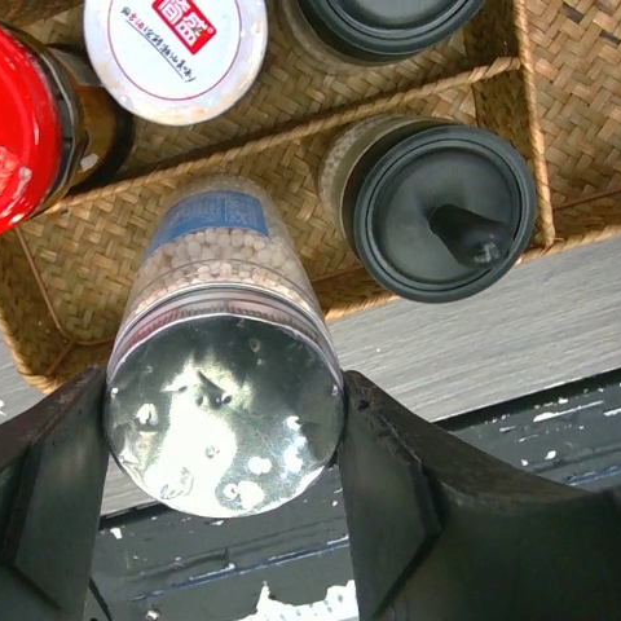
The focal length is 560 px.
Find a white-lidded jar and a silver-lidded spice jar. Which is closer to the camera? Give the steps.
White-lidded jar: at (175, 48), depth ≈ 18.5 cm
Silver-lidded spice jar: at (224, 410), depth ≈ 12.5 cm
Depths: 12.5 < 18.5
Closer: silver-lidded spice jar
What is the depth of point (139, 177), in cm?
23.7
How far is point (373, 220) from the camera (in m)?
0.19
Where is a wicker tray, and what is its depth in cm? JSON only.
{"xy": [620, 84], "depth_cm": 27.0}
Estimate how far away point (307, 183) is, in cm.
29.3
